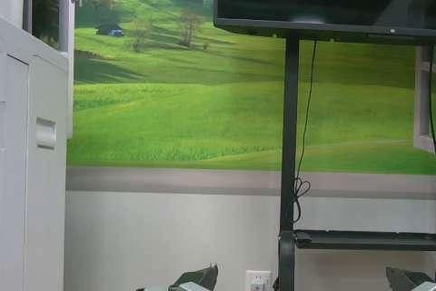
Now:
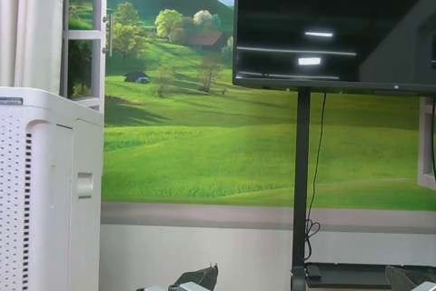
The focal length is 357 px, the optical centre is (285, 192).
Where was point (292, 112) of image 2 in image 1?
[279, 69]
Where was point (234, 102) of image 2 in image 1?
[217, 57]
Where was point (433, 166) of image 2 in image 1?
[431, 128]
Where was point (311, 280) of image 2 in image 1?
[300, 243]
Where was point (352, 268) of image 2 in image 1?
[345, 233]
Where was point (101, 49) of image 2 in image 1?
out of view
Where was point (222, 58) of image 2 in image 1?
[204, 10]
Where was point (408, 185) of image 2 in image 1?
[403, 147]
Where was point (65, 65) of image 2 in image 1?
[29, 14]
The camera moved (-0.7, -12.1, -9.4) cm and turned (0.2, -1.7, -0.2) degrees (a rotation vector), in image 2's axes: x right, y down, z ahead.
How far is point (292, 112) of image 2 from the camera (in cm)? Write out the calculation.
Match in image 1: (279, 69)
Lens distortion: small
With the camera's turn undone = (279, 69) rotated by (-0.2, 1.7, 0.2) degrees = (290, 70)
Parallax in y = 70 - 112 = -42 px
Pixels from centre = 70 - 192 = -122 px
Depth = (focal length * move down - pixels from centre * move ahead) / parallax = (357 * (-12.1) - (-122) * (-9.4)) / (-42) = (-4319.7 - 1146.8) / (-42) = -5466.5 / (-42) = 130.2 cm
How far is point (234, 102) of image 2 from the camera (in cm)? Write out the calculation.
Match in image 1: (217, 57)
Lens distortion: small
With the camera's turn undone = (217, 57) rotated by (-0.2, 1.7, 0.2) degrees = (228, 59)
Parallax in y = 59 - 102 = -43 px
Pixels from centre = 59 - 192 = -133 px
Depth = (focal length * move down - pixels from centre * move ahead) / parallax = (357 * (-12.1) - (-133) * (-9.4)) / (-43) = (-4319.7 - 1250.2) / (-43) = -5569.9 / (-43) = 129.5 cm
